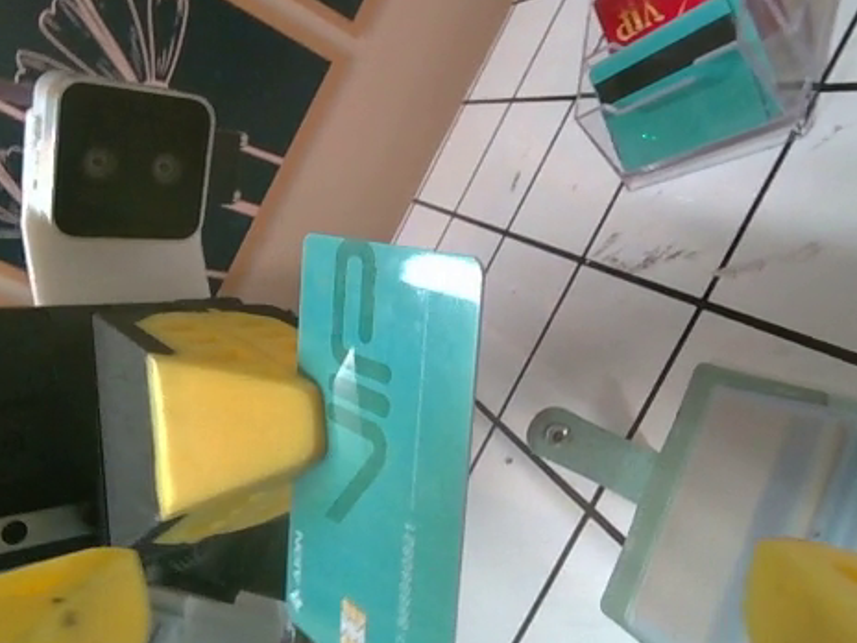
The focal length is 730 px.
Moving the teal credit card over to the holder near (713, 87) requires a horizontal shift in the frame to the right.
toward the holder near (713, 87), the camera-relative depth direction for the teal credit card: farther
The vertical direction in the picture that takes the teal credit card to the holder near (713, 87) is up.
